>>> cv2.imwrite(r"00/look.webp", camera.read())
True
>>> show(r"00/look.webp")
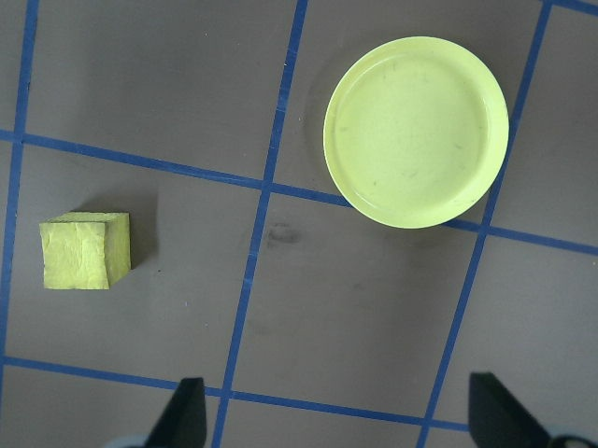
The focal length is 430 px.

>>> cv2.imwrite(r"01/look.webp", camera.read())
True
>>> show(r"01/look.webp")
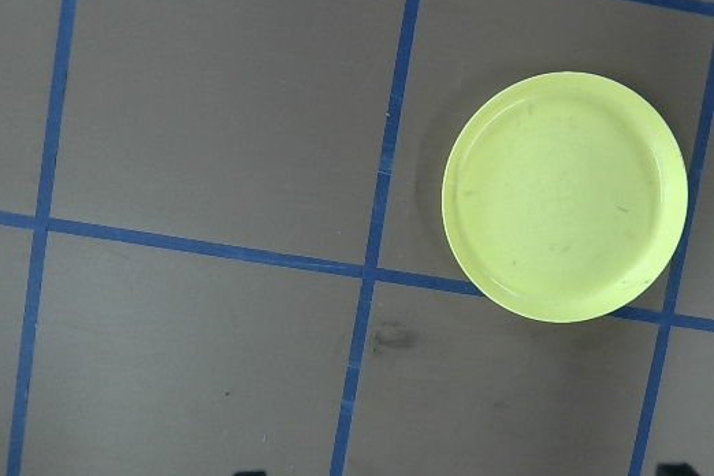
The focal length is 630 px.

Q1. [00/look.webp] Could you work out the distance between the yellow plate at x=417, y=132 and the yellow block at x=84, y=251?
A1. Roughly 334 mm.

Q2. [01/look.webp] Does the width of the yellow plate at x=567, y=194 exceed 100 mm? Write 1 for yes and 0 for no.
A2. 1

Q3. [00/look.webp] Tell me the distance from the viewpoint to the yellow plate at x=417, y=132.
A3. Roughly 435 mm.

